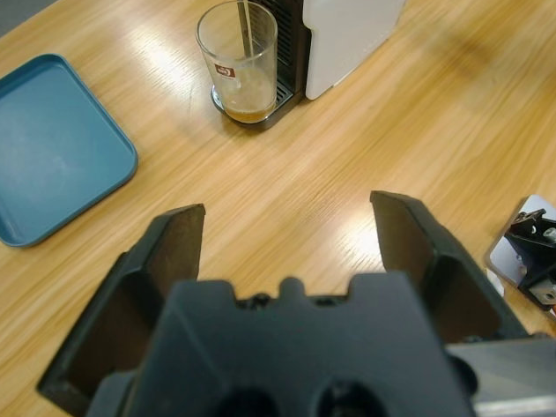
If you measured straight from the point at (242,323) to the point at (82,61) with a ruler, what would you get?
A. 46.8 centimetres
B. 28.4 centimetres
A. 46.8 centimetres
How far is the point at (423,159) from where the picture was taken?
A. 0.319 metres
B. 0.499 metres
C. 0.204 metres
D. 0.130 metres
A. 0.319 metres
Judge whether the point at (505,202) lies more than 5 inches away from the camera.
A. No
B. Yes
B. Yes
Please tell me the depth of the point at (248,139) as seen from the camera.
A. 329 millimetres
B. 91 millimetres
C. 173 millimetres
A. 329 millimetres
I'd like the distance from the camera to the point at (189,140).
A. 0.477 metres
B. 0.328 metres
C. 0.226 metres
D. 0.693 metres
B. 0.328 metres
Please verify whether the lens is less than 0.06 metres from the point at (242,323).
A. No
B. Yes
B. Yes
